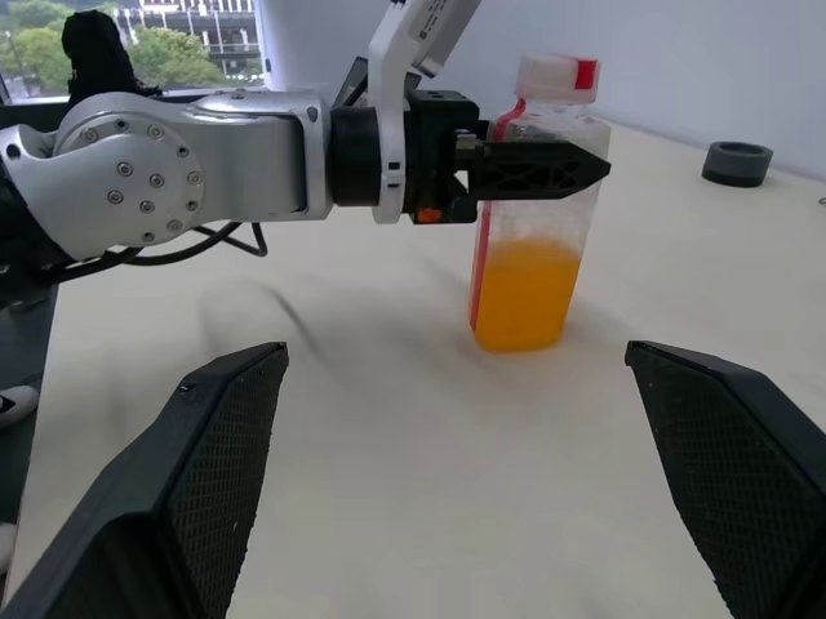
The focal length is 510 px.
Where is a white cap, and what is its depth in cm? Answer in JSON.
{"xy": [551, 78], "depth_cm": 24.6}
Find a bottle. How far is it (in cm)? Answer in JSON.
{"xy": [529, 241], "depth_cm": 27.5}
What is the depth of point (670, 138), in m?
0.744
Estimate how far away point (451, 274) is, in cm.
39.3
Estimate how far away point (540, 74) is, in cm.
24.7
